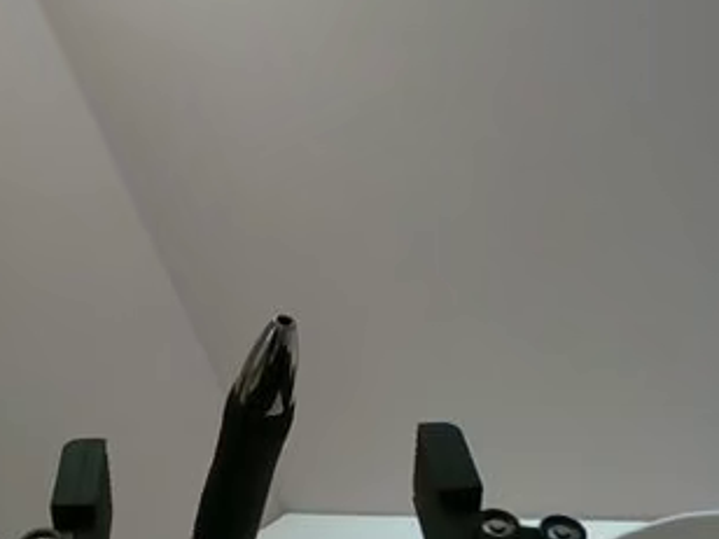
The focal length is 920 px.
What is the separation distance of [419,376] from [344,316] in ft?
0.27

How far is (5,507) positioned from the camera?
0.80m

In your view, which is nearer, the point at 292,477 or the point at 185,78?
the point at 185,78

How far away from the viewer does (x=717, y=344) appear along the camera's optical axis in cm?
56.6

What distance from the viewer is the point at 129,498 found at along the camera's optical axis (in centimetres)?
89.4

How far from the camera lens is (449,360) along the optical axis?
0.74 m

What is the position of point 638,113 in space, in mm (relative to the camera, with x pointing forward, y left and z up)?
(539, -157, 90)

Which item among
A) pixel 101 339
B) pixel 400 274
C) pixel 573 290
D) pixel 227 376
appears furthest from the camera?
pixel 227 376

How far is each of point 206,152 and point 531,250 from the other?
0.34 meters

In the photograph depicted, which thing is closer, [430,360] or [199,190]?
[430,360]

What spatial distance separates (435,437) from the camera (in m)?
0.17

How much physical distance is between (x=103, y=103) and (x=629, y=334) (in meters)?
0.59

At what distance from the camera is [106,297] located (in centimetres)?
90.2

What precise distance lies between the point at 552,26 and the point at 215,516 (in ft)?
1.50

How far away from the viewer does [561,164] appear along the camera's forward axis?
1.946ft

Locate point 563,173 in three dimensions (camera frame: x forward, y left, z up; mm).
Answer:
(594, -126, 61)

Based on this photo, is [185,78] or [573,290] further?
[185,78]

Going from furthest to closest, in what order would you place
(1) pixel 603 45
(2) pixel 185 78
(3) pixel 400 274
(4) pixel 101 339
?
1. (4) pixel 101 339
2. (2) pixel 185 78
3. (3) pixel 400 274
4. (1) pixel 603 45

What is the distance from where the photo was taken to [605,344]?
628 millimetres

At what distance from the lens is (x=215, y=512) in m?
0.16

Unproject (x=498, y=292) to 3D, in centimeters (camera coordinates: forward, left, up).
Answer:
(67.3, -9.6, -1.5)

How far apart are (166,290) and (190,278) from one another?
0.091 feet

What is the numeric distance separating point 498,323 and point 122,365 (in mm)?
405
